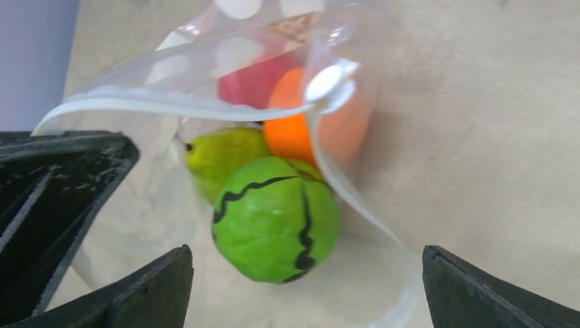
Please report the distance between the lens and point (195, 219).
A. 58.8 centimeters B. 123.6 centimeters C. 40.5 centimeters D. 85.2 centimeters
C
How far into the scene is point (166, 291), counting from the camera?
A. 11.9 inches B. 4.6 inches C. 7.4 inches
B
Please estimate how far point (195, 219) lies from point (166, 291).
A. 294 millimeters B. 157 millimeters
A
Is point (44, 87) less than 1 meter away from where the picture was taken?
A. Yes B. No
A
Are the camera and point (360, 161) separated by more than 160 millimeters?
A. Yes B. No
A
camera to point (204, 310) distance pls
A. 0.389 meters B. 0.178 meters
A
